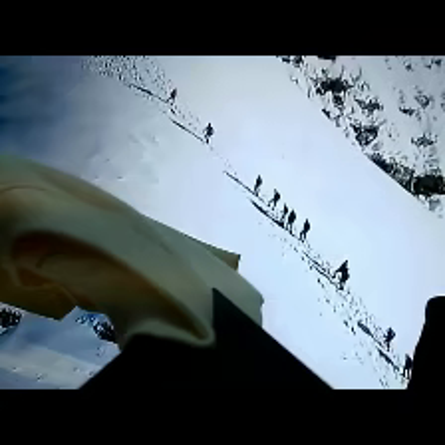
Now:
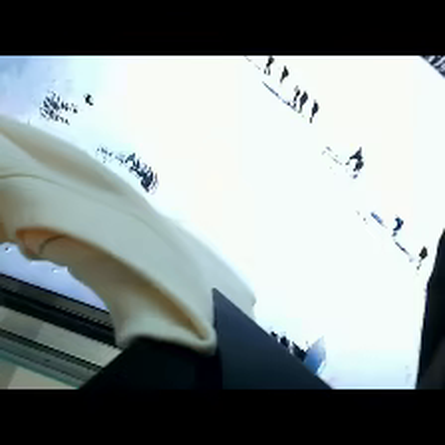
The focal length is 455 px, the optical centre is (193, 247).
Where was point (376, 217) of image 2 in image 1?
[362, 326]
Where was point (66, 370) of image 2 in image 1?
out of view
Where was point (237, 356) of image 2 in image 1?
on the gripper
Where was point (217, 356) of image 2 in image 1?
on the gripper
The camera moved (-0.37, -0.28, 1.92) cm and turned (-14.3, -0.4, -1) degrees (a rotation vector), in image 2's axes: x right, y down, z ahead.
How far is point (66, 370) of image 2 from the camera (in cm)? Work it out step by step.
In image 1: out of view, so can't triangulate
Estimated depth ~ 45.7 cm
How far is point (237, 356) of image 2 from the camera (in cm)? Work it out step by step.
In image 1: it moves with the camera, so can't triangulate
Estimated depth ~ 11.3 cm
